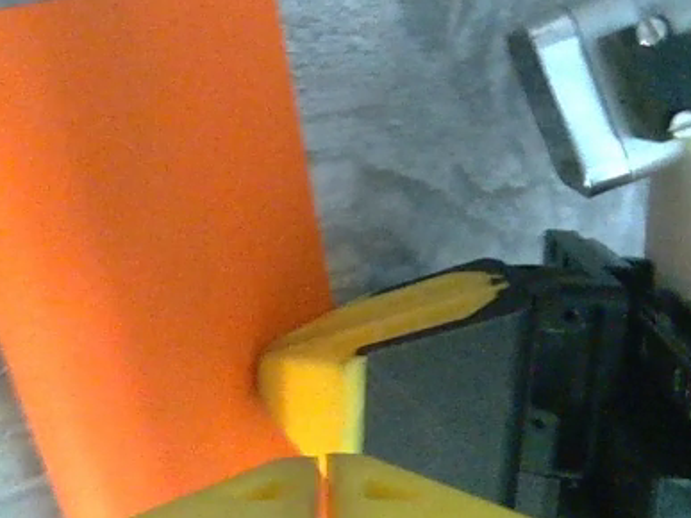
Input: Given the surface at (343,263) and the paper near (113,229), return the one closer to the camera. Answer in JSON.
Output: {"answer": "paper near (113,229)"}
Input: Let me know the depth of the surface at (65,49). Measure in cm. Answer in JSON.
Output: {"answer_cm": 13.3}
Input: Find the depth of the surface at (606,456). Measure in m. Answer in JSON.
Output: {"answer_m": 0.153}
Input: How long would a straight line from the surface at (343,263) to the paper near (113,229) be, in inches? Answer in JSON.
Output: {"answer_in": 2.8}
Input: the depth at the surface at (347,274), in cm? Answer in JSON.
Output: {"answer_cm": 20.1}
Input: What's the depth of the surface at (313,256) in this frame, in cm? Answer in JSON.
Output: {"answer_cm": 19.0}
